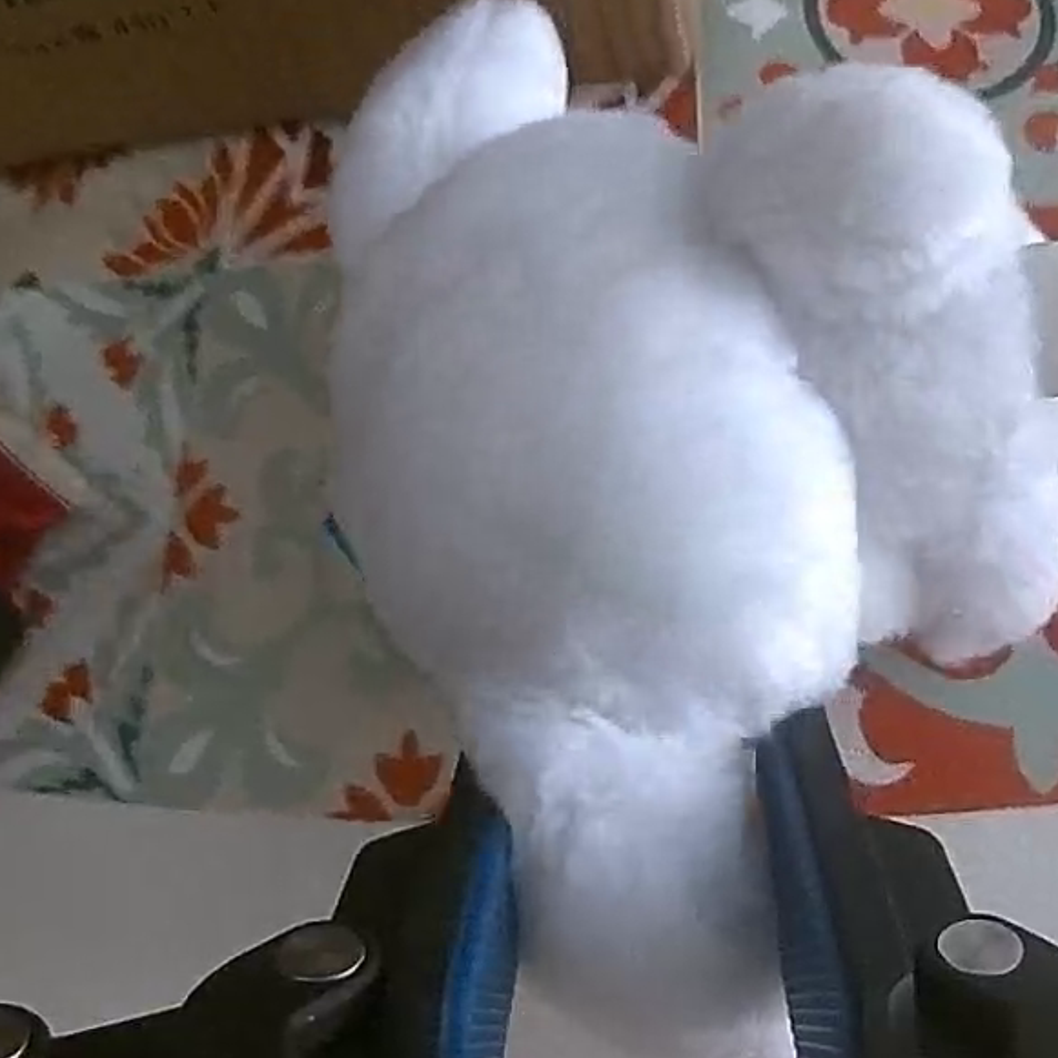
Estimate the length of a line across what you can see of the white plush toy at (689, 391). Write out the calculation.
True size: about 8.0 cm
Edges: (483, 781), (862, 65)
Size in the image = sqrt((862 - 483)^2 + (781 - 65)^2) = 810 px
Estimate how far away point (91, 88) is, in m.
0.19
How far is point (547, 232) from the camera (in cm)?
11.2
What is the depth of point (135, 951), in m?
0.15
